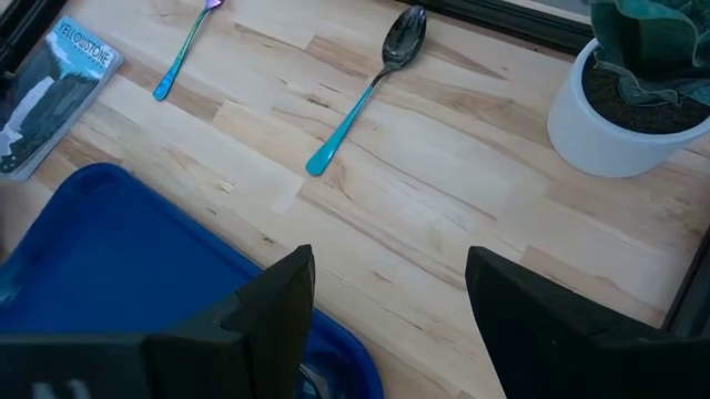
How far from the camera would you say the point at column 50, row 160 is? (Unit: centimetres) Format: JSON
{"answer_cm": 48.1}
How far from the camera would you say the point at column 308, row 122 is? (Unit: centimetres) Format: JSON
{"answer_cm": 39.7}
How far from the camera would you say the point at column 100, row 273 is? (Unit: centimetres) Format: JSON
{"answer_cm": 40.9}
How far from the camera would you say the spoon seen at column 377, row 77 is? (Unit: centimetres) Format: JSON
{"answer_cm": 38.7}
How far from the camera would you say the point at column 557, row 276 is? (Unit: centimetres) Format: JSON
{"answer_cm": 29.7}
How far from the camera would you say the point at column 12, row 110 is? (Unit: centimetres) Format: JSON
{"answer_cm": 52.2}
